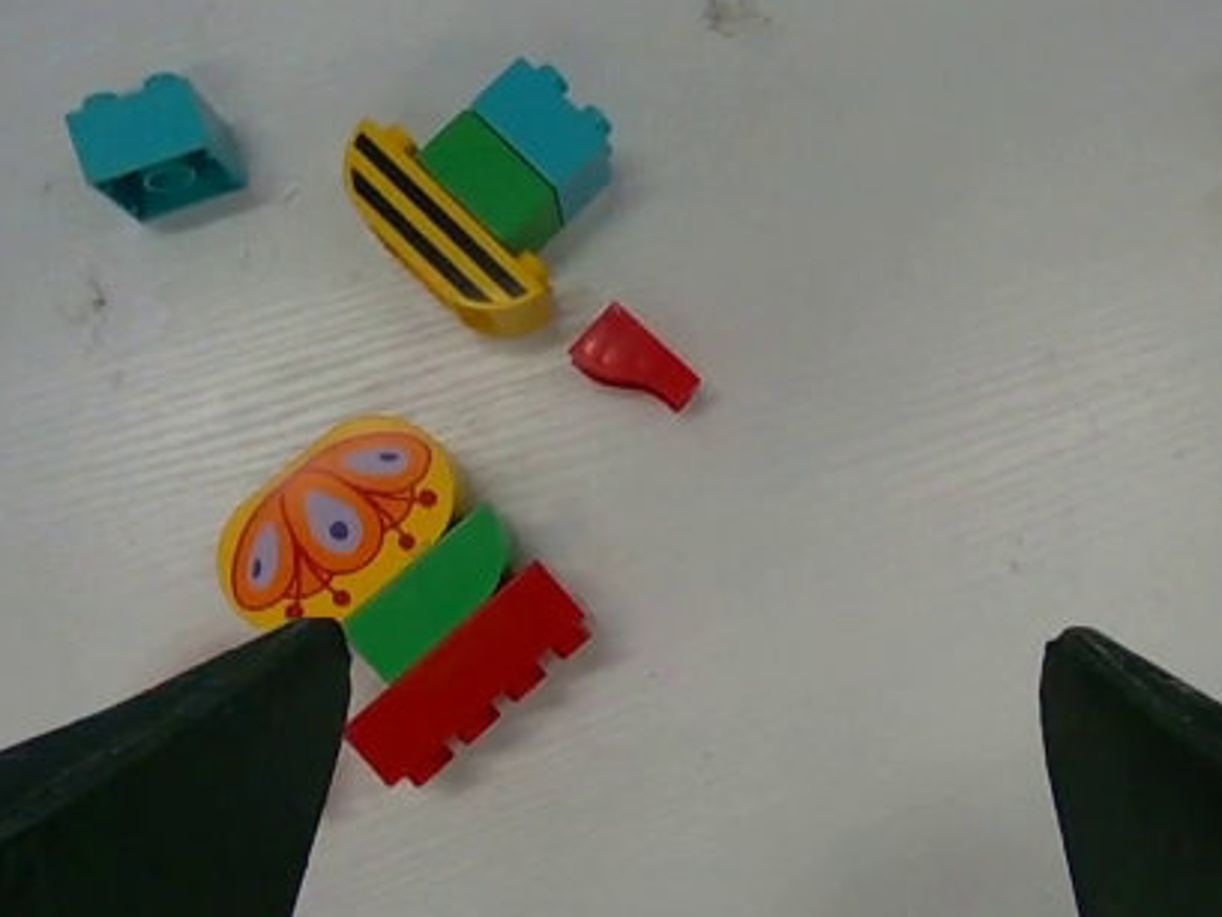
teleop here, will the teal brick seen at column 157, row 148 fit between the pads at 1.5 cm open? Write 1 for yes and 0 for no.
0
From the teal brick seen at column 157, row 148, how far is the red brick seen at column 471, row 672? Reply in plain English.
Straight-line distance, the teal brick seen at column 157, row 148 to the red brick seen at column 471, row 672: 15.3 cm.
